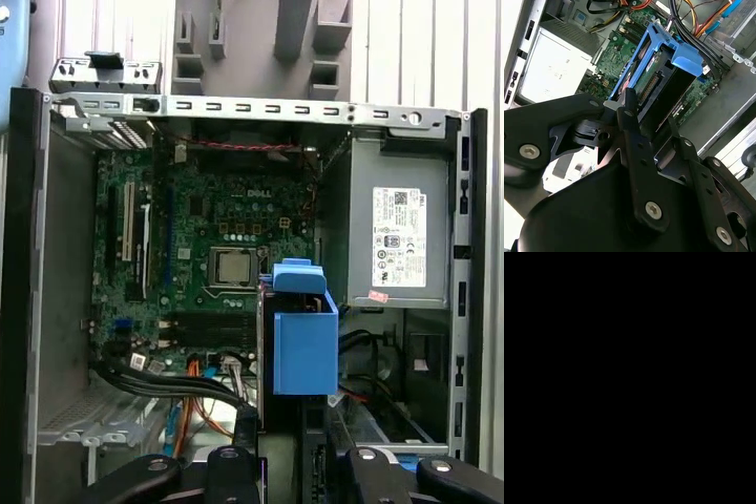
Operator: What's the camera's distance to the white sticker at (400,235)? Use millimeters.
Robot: 320 mm
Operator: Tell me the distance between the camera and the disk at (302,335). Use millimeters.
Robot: 126 mm
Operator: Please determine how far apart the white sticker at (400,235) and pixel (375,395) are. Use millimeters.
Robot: 207 mm
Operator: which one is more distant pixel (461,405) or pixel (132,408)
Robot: Pixel (132,408)
